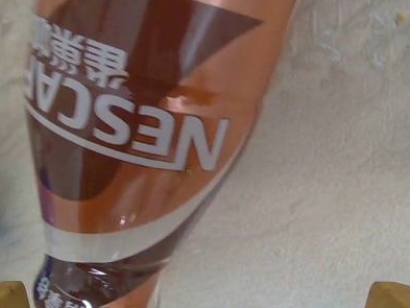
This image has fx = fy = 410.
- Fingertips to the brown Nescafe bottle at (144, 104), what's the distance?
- 4.8 centimetres
